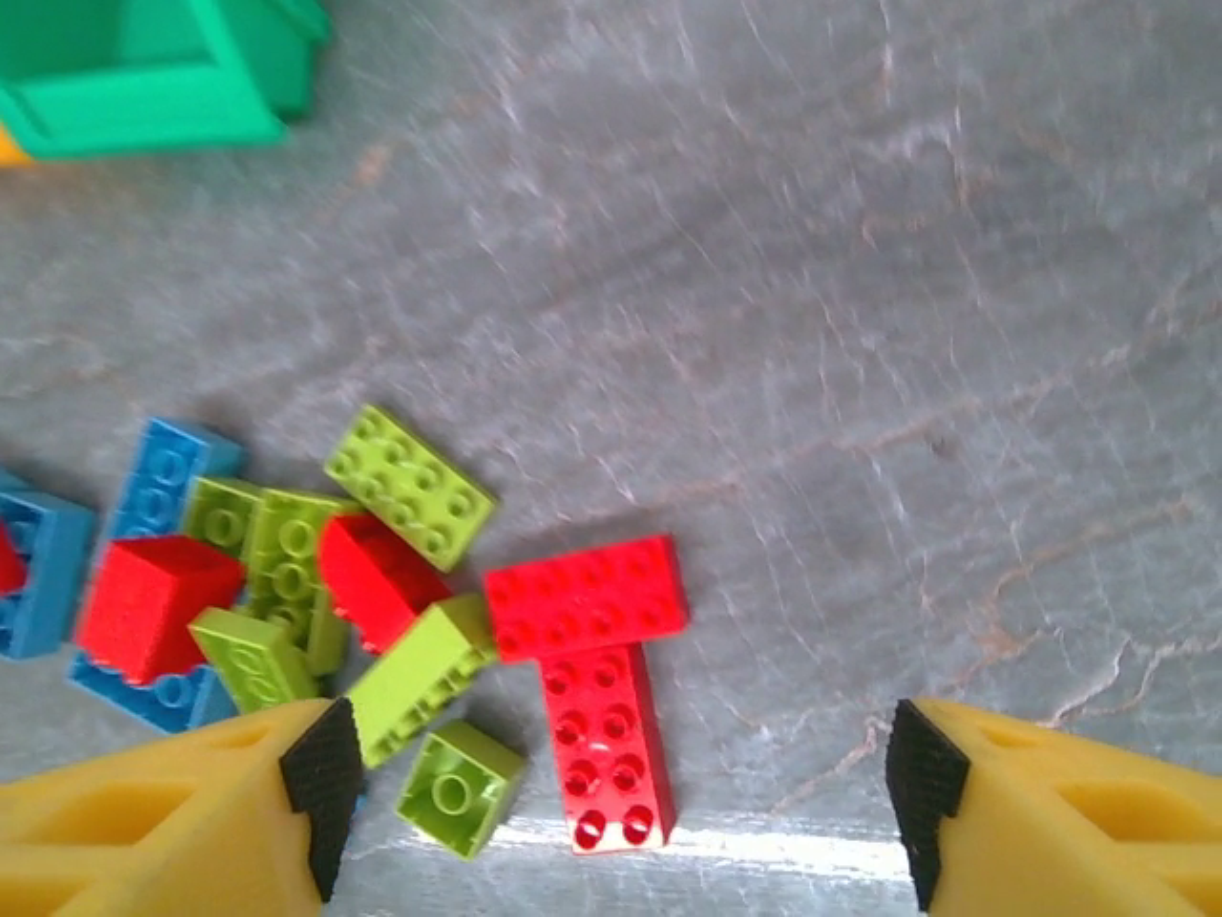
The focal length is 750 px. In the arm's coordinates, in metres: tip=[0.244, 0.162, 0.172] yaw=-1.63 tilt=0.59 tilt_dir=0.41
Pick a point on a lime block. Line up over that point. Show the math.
Lime block: pixel (422, 686)
Going straight down, the gripper lands at: (762, 591)
Gap right in the image ≈ -0.106 m
Gap up in the image ≈ -0.031 m
Image right, in the arm's axes = (cos(yaw), sin(yaw)) = (cos(-1.63), sin(-1.63)) = (-0.059, -0.998)
Image up, in the arm's axes = (-sin(yaw), cos(yaw)) = (0.998, -0.059)
Move = gap right · image right + gap up · image up = -0.106 · (-0.059, -0.998) + (-0.031) · (0.998, -0.059) = (-0.025, 0.108) m
Goal = tip + move = (0.244, 0.162) + (-0.025, 0.108) = (0.219, 0.270) m
Length of the move = √((-0.025)² + 0.108²) = 0.111 m
Lined up already (within 0.02 m)? 0.111 ≥ 0.02, so no
